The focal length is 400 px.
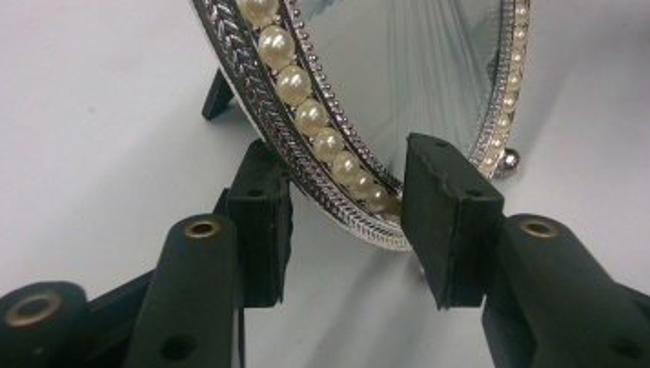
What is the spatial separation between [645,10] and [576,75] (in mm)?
75

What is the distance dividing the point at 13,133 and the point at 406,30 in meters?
0.194

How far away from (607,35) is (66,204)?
28.0cm

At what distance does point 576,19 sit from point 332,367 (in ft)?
0.740

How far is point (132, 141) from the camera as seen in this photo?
0.606 feet

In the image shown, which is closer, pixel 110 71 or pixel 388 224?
pixel 388 224

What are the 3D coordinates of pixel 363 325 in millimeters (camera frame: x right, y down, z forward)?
(13, 48, 134)

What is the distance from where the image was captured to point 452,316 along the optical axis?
0.441ft

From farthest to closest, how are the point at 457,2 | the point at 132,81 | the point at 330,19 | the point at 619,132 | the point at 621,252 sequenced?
the point at 132,81, the point at 619,132, the point at 621,252, the point at 457,2, the point at 330,19

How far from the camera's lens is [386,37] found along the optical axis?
0.336 ft

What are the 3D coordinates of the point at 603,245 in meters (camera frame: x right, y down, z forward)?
(0.103, 0.023, 0.146)

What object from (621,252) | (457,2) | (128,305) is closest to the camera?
(128,305)

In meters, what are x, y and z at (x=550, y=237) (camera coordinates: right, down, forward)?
(0.041, 0.010, 0.071)

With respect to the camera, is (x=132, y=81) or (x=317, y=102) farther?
(x=132, y=81)

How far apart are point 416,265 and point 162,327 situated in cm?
10.8

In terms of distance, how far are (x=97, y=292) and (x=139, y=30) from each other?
161mm

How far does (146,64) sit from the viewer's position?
0.215 metres

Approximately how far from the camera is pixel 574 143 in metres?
0.173

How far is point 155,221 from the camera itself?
160 millimetres

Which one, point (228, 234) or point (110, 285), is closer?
point (228, 234)

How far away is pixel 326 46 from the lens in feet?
0.295

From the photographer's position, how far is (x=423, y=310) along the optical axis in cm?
13.6

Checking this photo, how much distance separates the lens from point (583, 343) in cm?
5.0
